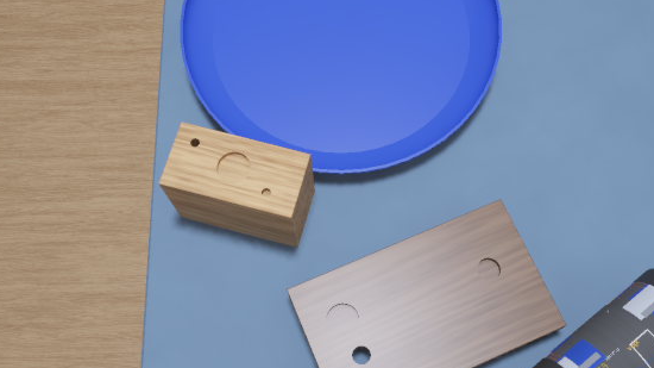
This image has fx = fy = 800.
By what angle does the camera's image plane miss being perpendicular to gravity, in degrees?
19
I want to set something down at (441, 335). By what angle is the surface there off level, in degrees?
0
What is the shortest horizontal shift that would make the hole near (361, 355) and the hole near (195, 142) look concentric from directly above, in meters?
0.17
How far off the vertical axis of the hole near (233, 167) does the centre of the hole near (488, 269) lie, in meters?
0.18
